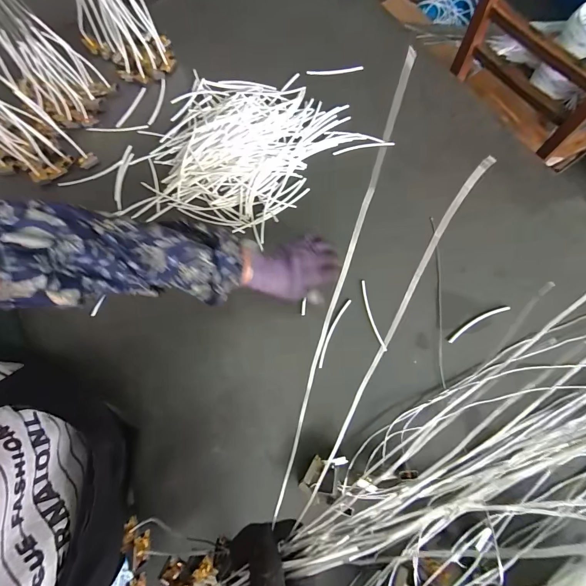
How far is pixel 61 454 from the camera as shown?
229mm

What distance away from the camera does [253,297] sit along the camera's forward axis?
52.8 centimetres

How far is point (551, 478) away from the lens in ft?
1.426

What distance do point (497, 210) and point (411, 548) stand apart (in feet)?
1.984

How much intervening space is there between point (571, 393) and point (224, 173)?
69.6 centimetres

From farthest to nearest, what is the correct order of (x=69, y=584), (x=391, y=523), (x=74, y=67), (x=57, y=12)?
(x=57, y=12) → (x=74, y=67) → (x=391, y=523) → (x=69, y=584)

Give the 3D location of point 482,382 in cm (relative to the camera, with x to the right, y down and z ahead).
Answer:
(30.4, 14.4, 48.6)

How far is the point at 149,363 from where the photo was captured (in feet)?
1.624

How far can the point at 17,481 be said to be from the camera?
0.182 meters

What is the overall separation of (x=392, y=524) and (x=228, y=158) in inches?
25.54

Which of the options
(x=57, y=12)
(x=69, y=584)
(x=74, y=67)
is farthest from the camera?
(x=57, y=12)

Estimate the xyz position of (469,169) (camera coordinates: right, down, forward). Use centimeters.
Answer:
(37.3, -26.0, 64.1)

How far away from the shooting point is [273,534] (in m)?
0.300

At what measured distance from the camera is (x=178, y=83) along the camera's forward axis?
0.660 meters

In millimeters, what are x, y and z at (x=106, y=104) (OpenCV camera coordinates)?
(-395, -397, 639)

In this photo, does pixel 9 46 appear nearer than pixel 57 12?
Yes

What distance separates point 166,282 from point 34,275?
0.423 ft

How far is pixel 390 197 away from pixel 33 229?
52.1cm

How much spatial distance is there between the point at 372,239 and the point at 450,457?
369 millimetres

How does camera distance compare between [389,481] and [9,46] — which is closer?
[389,481]

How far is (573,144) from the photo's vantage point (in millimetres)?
797

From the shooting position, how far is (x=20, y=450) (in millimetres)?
189
